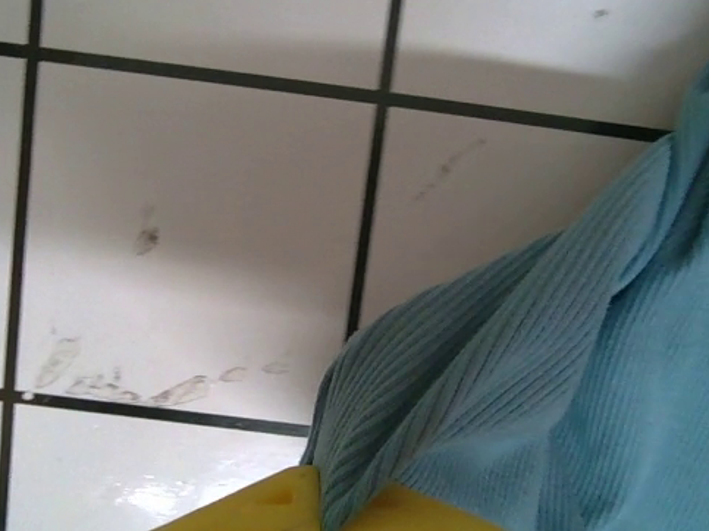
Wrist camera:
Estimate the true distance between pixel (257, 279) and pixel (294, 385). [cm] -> That's roughly 3.3 centimeters.
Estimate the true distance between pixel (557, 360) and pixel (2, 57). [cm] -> That's roughly 16.3 centimeters.
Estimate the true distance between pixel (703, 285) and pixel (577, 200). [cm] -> That's roughly 4.3 centimeters.
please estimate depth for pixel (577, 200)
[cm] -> The camera is 17.5 centimeters from pixel (577, 200).
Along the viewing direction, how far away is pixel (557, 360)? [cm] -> It's about 10.1 centimeters away.
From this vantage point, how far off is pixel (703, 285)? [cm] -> Somewhere near 14.5 centimeters.
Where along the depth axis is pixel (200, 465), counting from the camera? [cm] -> About 17.1 centimeters from the camera.
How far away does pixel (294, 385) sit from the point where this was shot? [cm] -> The camera is 17.2 centimeters from pixel (294, 385).
